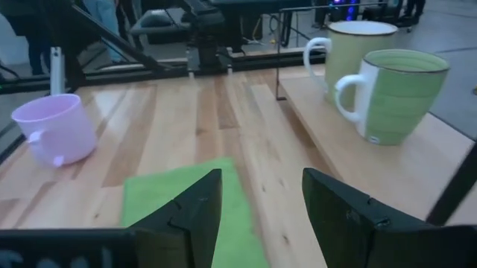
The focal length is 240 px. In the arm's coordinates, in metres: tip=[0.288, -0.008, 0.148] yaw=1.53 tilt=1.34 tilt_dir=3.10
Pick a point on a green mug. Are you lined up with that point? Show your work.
Green mug: at (399, 94)
Spot straight below the gripper: below the picture
Gap right in the picture ≈ 0.164 m
Gap up in the picture ≈ 0.165 m
Picture right, in the arm's axes = (cos(yaw), sin(yaw)) = (cos(1.53), sin(1.53)) = (0.041, 0.999)
Picture up, in the arm's axes = (-sin(yaw), cos(yaw)) = (-0.999, 0.041)
Move = gap right × picture right + gap up × picture up = 0.164 × (0.041, 0.999) + 0.165 × (-0.999, 0.041) = (-0.158, 0.171) m
Goal = tip + move = (0.288, -0.008) + (-0.158, 0.171) = (0.130, 0.163) m
Distance to move = √((-0.158)² + 0.171²) = 0.233 m
Lined up (within 0.02 m)? 0.233 ≥ 0.02, so no
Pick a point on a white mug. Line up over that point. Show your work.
White mug: at (356, 51)
Spot straight below the gripper: below the picture
Gap right in the picture ≈ 0.157 m
Gap up in the picture ≈ 0.276 m
Picture right, in the arm's axes = (cos(yaw), sin(yaw)) = (cos(1.53), sin(1.53)) = (0.041, 0.999)
Picture up, in the arm's axes = (-sin(yaw), cos(yaw)) = (-0.999, 0.041)
Move = gap right × picture right + gap up × picture up = 0.157 × (0.041, 0.999) + 0.276 × (-0.999, 0.041) = (-0.269, 0.168) m
Goal = tip + move = (0.288, -0.008) + (-0.269, 0.168) = (0.019, 0.160) m
Distance to move = √((-0.269)² + 0.168²) = 0.317 m
Already lined up (within 0.02 m)? 0.317 ≥ 0.02, so no
